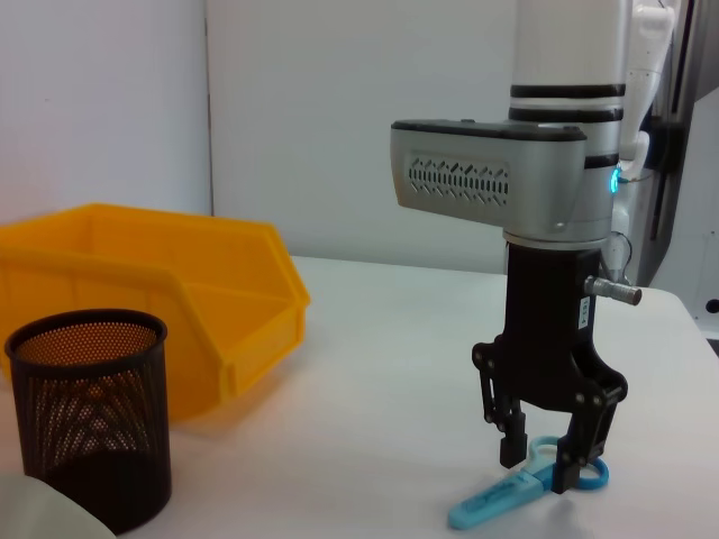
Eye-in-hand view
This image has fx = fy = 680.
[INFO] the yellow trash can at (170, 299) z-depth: 44.6 cm
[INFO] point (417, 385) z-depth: 56.2 cm
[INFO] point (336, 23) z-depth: 82.7 cm
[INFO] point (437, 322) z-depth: 69.4 cm
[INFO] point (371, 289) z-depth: 78.8 cm
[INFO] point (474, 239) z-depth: 87.3 cm
